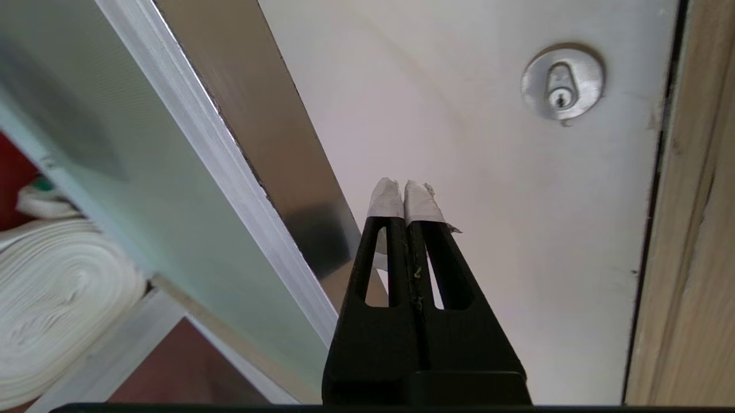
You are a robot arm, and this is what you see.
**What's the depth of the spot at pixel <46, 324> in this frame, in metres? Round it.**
Roughly 0.54 metres

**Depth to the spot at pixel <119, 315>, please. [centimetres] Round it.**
Roughly 61 centimetres

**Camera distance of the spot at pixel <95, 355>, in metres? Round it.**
Roughly 0.56 metres

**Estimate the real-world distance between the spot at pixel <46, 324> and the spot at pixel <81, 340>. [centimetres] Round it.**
Roughly 5 centimetres

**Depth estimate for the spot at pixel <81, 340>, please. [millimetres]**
Roughly 569 millimetres

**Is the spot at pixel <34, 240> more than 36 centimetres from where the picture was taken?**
Yes

